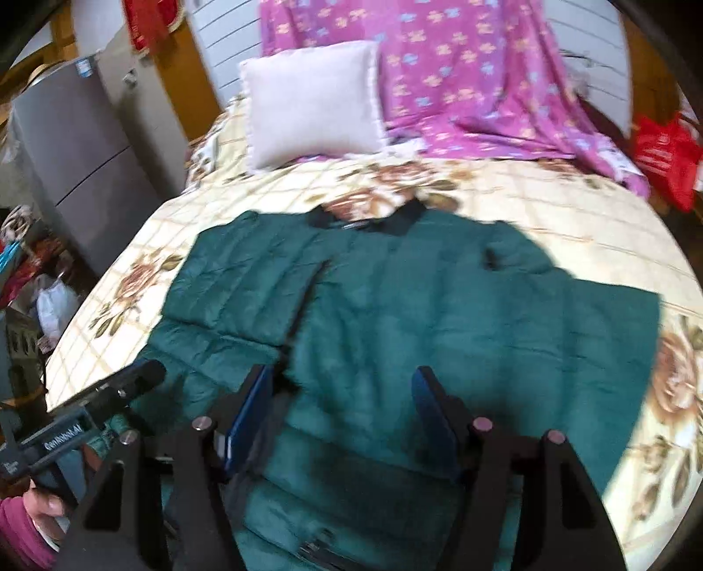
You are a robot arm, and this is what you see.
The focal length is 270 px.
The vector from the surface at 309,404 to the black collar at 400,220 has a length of 22.5 centimetres.
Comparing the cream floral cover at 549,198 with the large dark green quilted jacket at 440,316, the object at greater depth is the cream floral cover.
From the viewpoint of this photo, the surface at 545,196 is 33.8 centimetres away.
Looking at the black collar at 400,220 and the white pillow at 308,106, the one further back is the white pillow.
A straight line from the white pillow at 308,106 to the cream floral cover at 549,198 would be 60.9 centimetres long.
